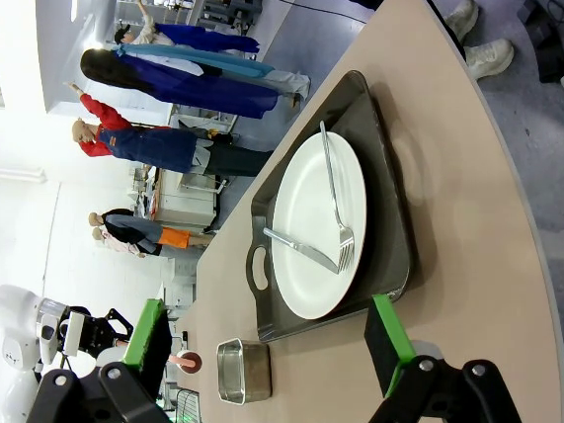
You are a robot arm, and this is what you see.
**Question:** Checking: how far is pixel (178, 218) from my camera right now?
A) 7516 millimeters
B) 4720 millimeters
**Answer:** B) 4720 millimeters

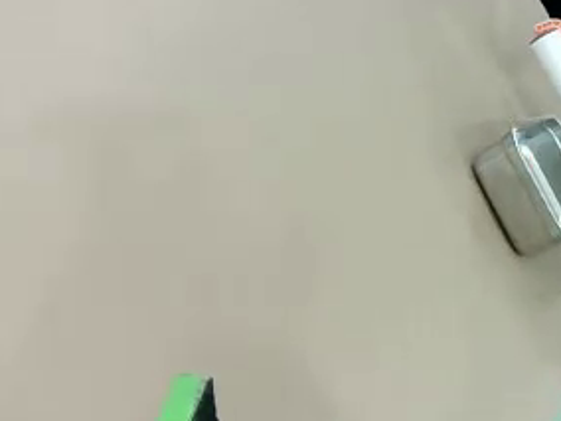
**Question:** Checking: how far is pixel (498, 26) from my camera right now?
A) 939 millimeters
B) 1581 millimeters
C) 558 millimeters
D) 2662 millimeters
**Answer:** A) 939 millimeters

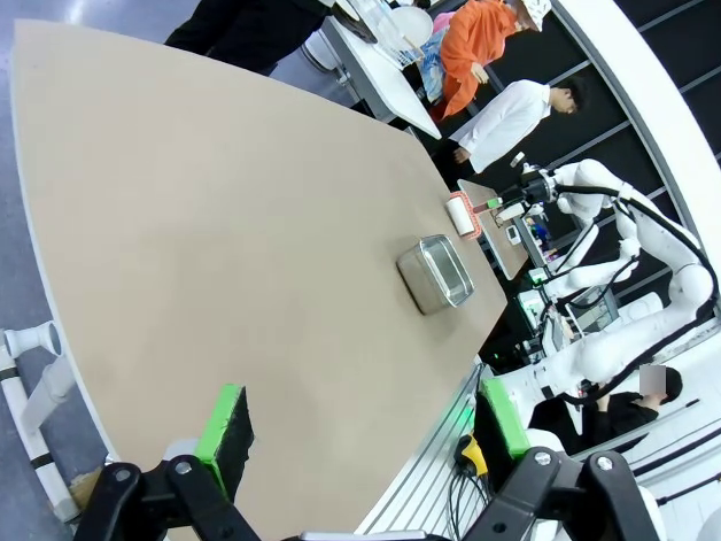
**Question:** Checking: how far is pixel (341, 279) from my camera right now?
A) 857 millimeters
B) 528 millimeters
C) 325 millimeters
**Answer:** B) 528 millimeters

